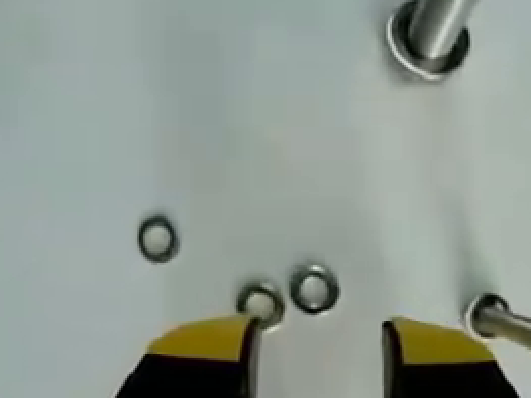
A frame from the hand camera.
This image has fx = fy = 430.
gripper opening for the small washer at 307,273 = 2 cm
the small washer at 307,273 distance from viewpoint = 16 cm
